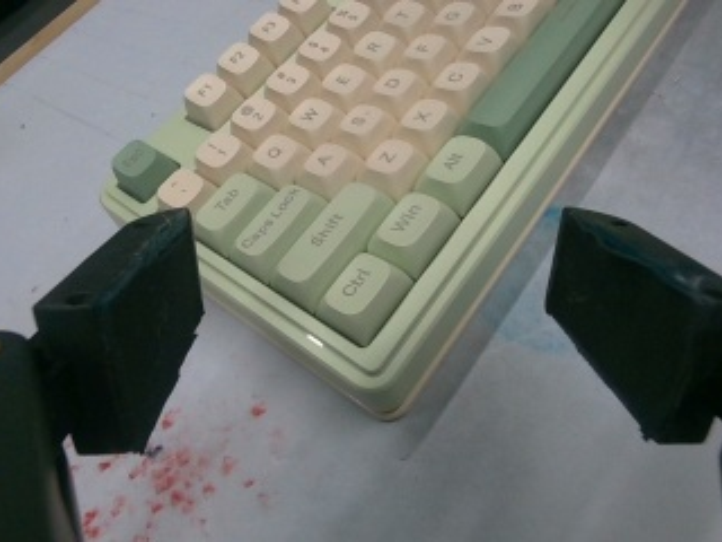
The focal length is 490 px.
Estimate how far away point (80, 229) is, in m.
0.23
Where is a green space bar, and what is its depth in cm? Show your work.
Position in the image: (506, 109)
Edge pixels: (522, 52), (562, 82)
Size in pixels = √((562 − 522)² + (82 − 52)²) = 50 px
Actual size ≈ 1.6 cm
Depth = focal length × actual size / size in pixels = 490 × 1.6 / 50 = 15.7 cm
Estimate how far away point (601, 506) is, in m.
0.11
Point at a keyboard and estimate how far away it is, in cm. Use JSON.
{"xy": [368, 150], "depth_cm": 15.7}
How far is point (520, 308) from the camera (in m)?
0.14
